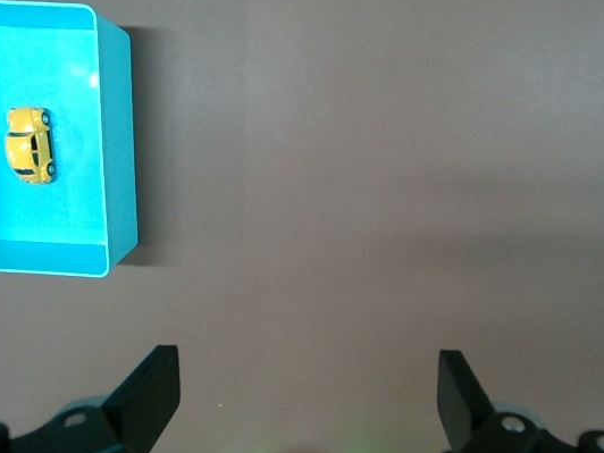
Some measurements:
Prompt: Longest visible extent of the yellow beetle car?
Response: 10.3 centimetres

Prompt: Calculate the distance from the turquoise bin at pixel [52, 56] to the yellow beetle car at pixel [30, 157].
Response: 14.1 centimetres

